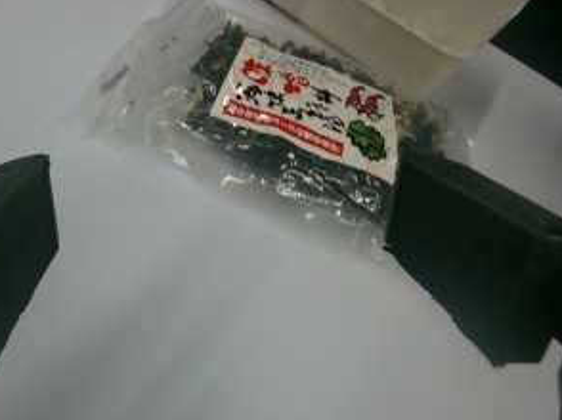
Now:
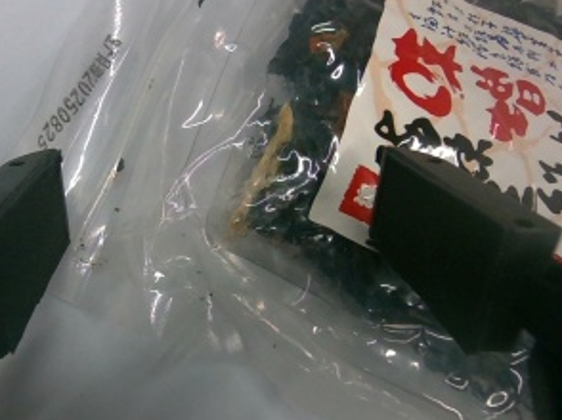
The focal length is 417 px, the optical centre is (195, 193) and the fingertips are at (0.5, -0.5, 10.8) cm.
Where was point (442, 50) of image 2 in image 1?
[265, 65]
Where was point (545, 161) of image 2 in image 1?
[307, 101]
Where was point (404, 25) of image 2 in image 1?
[248, 57]
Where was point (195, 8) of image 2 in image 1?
[159, 51]
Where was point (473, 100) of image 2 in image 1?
[277, 81]
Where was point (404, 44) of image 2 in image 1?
[248, 63]
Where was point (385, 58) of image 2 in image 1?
[239, 66]
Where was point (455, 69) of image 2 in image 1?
[270, 71]
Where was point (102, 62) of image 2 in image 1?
[122, 73]
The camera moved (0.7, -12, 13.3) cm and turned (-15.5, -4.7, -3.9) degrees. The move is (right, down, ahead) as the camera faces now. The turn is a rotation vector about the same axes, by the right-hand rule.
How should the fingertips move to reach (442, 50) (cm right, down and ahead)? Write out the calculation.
Same point in image 1: (265, 65)
Lens distortion: small
Without the rotation = (265, 65) rotated by (15.5, 4.7, 3.9) degrees = (327, -70)
Disparity in y = -70 − 50 = -120 px
Pixels from centre = -70 − 193 = -263 px
Depth = (focal length × move down − pixels from centre × move ahead) / disparity = (417 × (-12) − (-263) × 13.3) / (-120) = (-5004 − (-3497.9)) / (-120) = -1506.1 / (-120) = 12.6 cm
Right of the camera = (x − centre x) × depth / focal length = (442 − 195) × 12.6 / 417 = 7.5 cm
Down from the camera = (y − centre y) × depth / focal length = (50 − 193) × 12.6 / 417 = -4.3 cm
From the fingertips = (right, down, depth) − fingertips = (7.5, -4.3, 12.6) − (0.5, -0.5, 10.8) = (7.0, -3.8, 1.8) cm
Between the fingers? no
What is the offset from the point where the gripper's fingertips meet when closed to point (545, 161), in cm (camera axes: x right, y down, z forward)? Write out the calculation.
Same point in image 1: (307, 101)
Lens distortion: small
Without the rotation = (307, 101) rotated by (15.5, 4.7, 3.9) degrees = (370, -22)
Disparity in y = -22 − 161 = -183 px
Pixels from centre = -22 − 193 = -215 px
Depth = (focal length × move down − pixels from centre × move ahead) / disparity = (417 × (-12) − (-215) × 13.3) / (-183) = (-5004 − (-2859.5)) / (-183) = -2144.5 / (-183) = 11.7 cm
Right of the camera ≈ 10.0 cm
Down from the camera ≈ -0.9 cm
From the fingertips = (right, down, depth) − fingertips = (10.0, -0.9, 11.7) − (0.5, -0.5, 10.8) = (9.5, -0.4, 0.9) cm
Between the fingers? no
